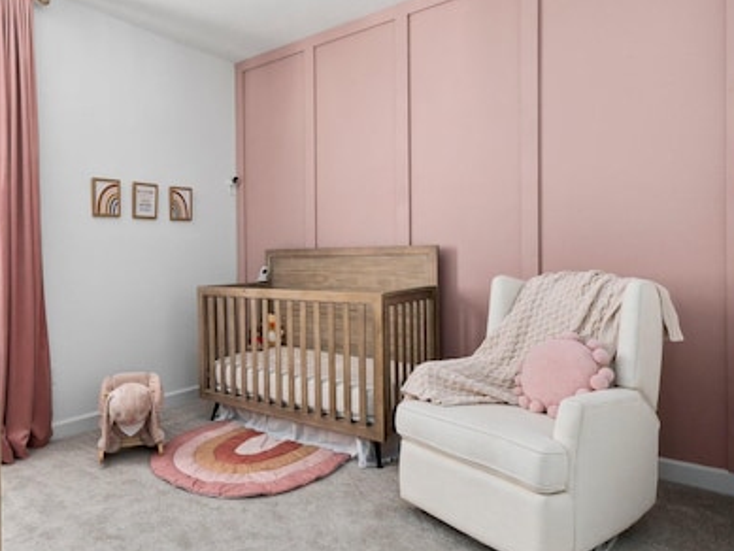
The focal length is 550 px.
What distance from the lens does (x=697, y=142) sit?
264cm

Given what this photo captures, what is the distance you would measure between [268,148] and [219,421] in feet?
6.45

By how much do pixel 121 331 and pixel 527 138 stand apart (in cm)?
259

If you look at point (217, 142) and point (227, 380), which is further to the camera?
point (217, 142)

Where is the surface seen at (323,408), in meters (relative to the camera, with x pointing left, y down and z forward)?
(0.24, 0.68, 2.87)

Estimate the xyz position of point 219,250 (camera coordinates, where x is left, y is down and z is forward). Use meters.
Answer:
(1.12, -0.19, 4.04)

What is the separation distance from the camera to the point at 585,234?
289 cm

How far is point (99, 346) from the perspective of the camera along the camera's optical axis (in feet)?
10.4

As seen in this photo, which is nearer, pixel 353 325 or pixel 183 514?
pixel 183 514

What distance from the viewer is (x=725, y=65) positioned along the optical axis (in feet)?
8.42

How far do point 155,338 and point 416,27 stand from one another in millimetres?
2529

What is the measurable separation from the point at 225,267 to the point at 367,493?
2234mm

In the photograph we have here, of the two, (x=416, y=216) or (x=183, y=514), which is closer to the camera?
(x=183, y=514)

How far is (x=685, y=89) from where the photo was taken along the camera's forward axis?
2.66m

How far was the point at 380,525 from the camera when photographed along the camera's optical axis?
214cm

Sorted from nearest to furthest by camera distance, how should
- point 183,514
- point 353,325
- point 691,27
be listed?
point 183,514
point 691,27
point 353,325

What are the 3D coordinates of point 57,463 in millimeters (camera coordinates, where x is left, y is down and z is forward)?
(1533, 933, 2550)

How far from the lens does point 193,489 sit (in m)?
2.31

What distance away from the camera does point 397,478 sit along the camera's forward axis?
2597 mm

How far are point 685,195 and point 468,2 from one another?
148 centimetres

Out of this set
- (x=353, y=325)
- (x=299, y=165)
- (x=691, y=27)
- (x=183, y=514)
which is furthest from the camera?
(x=299, y=165)

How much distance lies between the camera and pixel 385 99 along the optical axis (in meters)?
3.46

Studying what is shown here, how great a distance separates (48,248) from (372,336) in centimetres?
186
